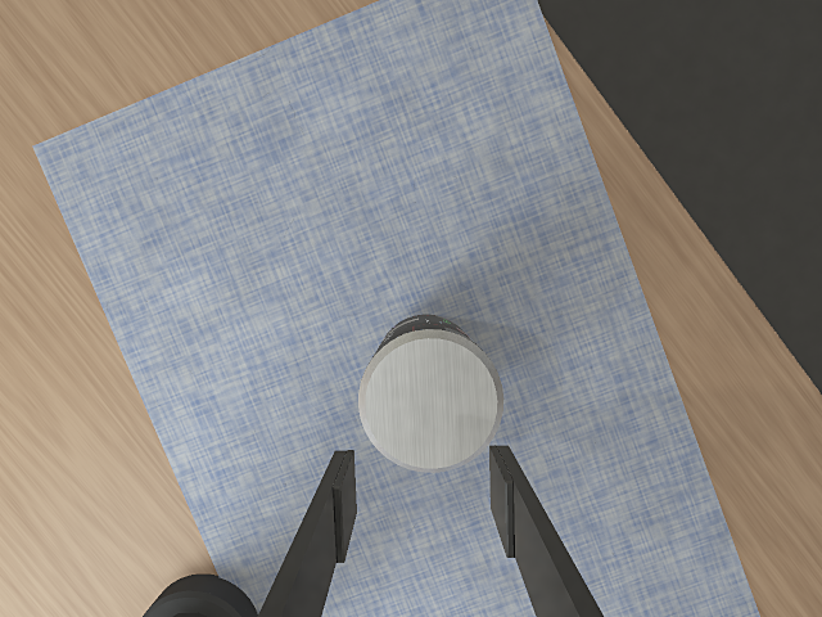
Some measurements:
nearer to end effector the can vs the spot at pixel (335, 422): The can
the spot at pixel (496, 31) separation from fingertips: 0.31 meters
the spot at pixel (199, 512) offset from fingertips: Left by 0.17 meters / down by 0.12 meters / forward by 0.18 meters
